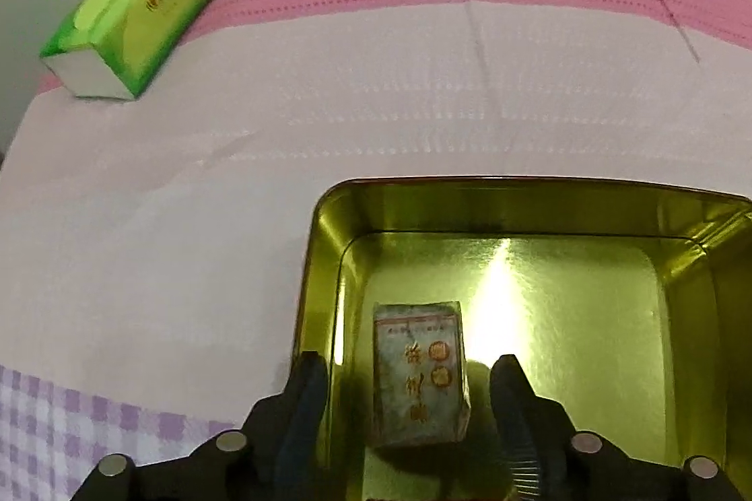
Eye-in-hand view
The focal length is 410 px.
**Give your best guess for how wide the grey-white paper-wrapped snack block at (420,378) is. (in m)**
0.031m

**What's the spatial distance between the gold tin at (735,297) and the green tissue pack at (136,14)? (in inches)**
15.1in

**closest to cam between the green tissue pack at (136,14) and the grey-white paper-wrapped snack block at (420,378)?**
the grey-white paper-wrapped snack block

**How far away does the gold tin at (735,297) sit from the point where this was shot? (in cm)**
14.0cm

